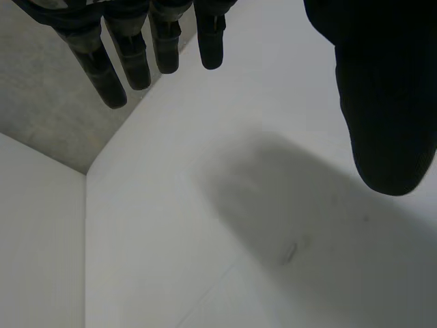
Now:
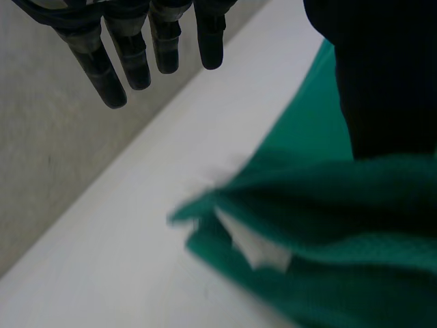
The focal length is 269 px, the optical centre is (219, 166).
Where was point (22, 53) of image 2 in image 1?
out of view
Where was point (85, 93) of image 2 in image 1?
out of view
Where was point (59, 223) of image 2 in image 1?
[152, 92]
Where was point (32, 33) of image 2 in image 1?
out of view
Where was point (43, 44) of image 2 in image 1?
out of view
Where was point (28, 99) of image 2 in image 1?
out of view
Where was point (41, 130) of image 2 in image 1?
out of view
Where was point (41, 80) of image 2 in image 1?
out of view
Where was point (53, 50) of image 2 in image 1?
out of view
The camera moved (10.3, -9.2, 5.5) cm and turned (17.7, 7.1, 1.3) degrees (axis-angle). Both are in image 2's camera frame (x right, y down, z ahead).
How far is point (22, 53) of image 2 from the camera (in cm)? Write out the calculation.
In image 1: out of view, so can't triangulate
Depth ≈ 51.5 cm
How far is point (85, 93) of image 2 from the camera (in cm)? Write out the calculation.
In image 1: out of view, so can't triangulate
Depth ≈ 58.0 cm
